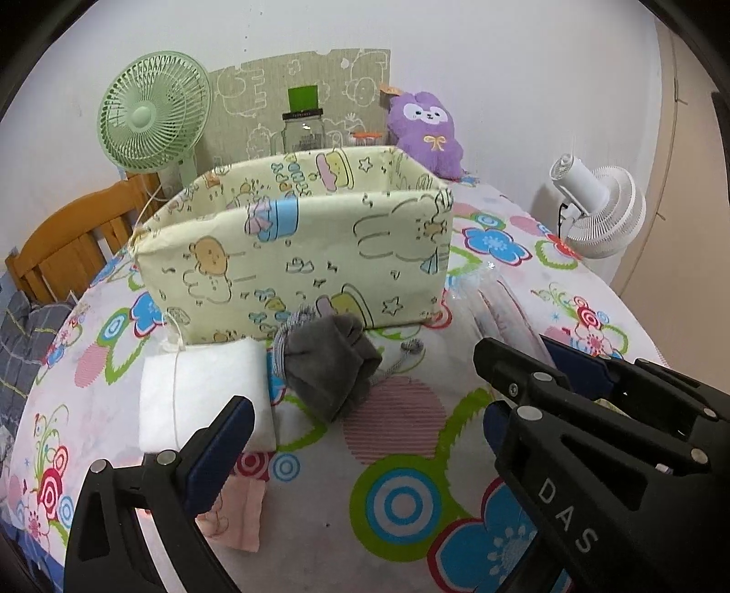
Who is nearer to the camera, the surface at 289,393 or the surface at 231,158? The surface at 289,393.
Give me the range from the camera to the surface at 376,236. 143 mm.
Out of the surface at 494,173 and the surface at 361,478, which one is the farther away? The surface at 494,173.
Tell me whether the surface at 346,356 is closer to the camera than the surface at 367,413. Yes.
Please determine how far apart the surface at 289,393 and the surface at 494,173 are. 729 mm.
